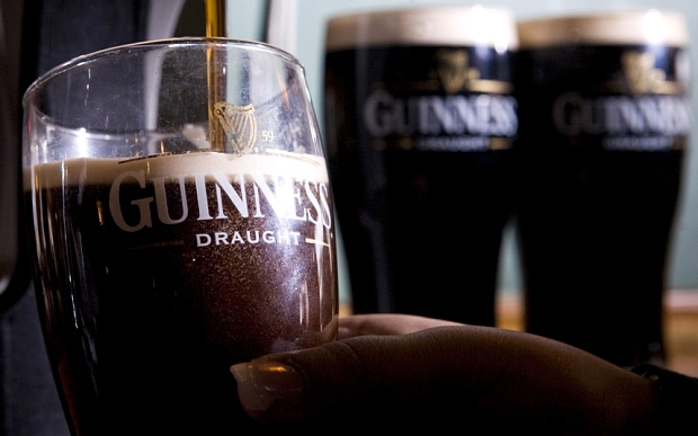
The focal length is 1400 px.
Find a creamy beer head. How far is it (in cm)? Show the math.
Pixel: (426, 28)
Opposite edges: (327, 33), (513, 26)
Size in pixels = √((513 − 327)² + (33 − 26)²) = 186 px
True size ≈ 7.7 cm
Depth = focal length × true size / size in pixels = 1400 × 7.7 / 186 = 58.0 cm
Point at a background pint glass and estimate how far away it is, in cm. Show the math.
Pixel: (600, 176)
Opposite edges: (593, 352), (607, 14)
Size in pixels = √((607 − 593)² + (352 − 14)²) = 338 px
True size ≈ 14.8 cm
Depth = focal length × true size / size in pixels = 1400 × 14.8 / 338 = 61.3 cm
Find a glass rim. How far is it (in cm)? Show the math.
Pixel: (150, 45)
Opposite edges: (28, 86), (292, 54)
Size in pixels = √((292 − 28)² + (86 − 54)²) = 266 px
True size ≈ 8.1 cm
Depth = focal length × true size / size in pixels = 1400 × 8.1 / 266 = 42.6 cm
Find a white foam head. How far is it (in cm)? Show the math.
Pixel: (180, 168)
Opposite edges: (25, 172), (324, 163)
Size in pixels = √((324 − 25)² + (172 − 163)²) = 299 px
True size ≈ 8.9 cm
Depth = focal length × true size / size in pixels = 1400 × 8.9 / 299 = 41.7 cm
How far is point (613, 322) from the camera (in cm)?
61.7
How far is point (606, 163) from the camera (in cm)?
60.7
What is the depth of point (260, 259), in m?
0.411
